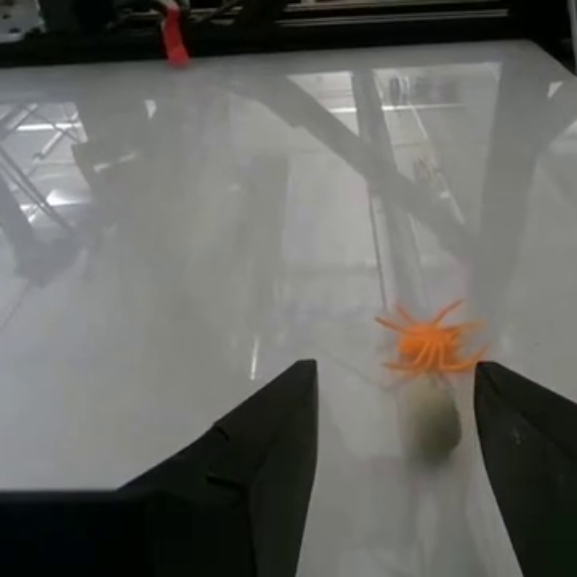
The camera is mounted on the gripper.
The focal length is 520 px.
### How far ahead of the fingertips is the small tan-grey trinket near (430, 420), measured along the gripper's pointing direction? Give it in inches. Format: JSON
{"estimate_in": 0.9}

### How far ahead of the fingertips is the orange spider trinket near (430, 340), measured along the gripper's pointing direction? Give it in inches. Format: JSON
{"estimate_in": 2.0}

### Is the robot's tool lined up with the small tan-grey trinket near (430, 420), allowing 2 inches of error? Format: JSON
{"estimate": true}

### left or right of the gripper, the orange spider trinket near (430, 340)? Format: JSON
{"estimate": "right"}

